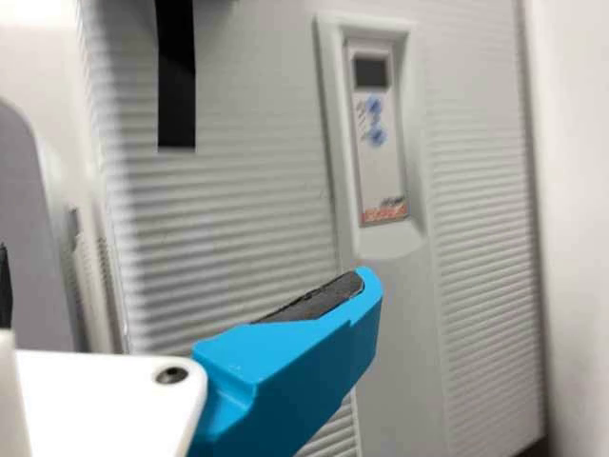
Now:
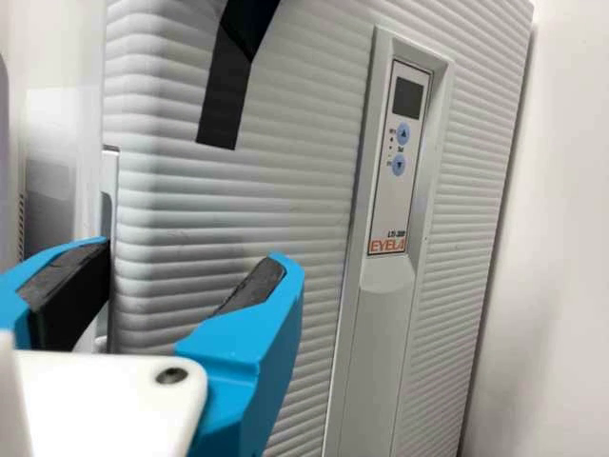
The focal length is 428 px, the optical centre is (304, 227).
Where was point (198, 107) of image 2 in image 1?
[154, 120]
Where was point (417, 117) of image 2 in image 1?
[386, 87]
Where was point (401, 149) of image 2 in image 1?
[376, 121]
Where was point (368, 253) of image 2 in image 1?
[362, 223]
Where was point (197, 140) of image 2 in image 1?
[159, 148]
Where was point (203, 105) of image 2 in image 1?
[158, 118]
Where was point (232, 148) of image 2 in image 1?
[193, 150]
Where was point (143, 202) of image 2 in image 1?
[121, 208]
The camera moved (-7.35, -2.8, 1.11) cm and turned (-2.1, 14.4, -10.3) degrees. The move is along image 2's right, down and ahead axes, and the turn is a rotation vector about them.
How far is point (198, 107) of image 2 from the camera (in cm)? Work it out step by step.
Match in image 1: (154, 120)
Lens distortion: small
Corrected for the turn = (154, 120) rotated by (2.1, -14.4, 10.3) degrees = (44, 49)
Shift in x = 44 − 198 = -154 px
Pixels from centre = 44 − 304 = -260 px
Depth = (focal length × move right − pixels from centre × move ahead) / shift = (428 × (-7.35) − (-260) × 1.11) / (-154) = (-3145.8 − (-288.6)) / (-154) = -2857.2 / (-154) = 18.6 cm
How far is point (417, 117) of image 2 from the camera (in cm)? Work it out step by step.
Match in image 1: (386, 87)
Lens distortion: small
Corrected for the turn = (386, 87) rotated by (2.1, -14.4, 10.3) degrees = (303, 80)
Shift in x = 303 − 417 = -114 px
Pixels from centre = 303 − 304 = -1 px
Depth = (focal length × move right − pixels from centre × move ahead) / shift = (428 × (-7.35) − (-1) × 1.11) / (-114) = (-3145.8 − (-1.11)) / (-114) = -3144.69 / (-114) = 27.6 cm
